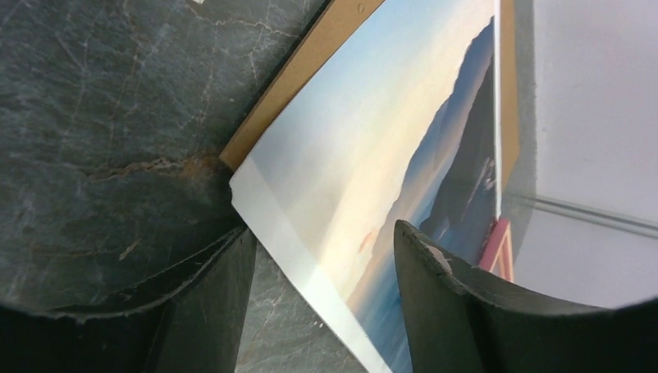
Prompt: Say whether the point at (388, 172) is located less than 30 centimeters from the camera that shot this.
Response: Yes

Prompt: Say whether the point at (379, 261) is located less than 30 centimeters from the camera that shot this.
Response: Yes

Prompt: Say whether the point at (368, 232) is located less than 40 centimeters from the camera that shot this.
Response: Yes

